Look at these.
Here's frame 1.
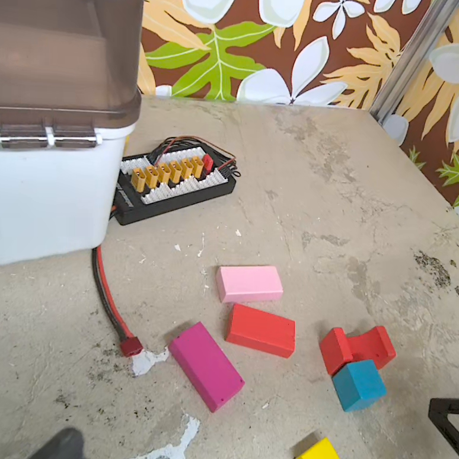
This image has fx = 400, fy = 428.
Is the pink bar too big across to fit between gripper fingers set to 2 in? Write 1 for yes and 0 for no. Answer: 0
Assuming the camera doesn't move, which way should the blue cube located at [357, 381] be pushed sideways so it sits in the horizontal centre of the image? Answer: left
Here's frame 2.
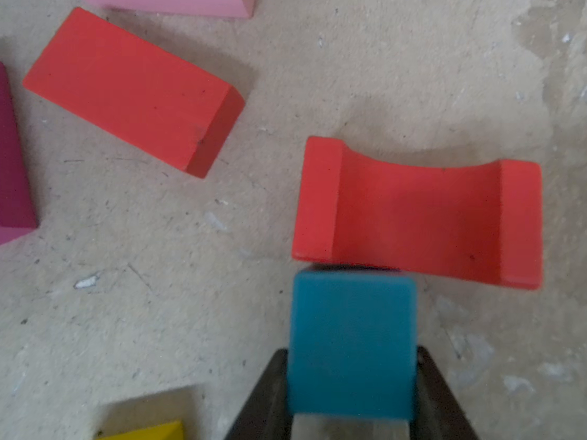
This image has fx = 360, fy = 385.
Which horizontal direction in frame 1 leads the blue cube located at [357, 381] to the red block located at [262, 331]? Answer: left
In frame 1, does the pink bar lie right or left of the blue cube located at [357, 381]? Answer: left
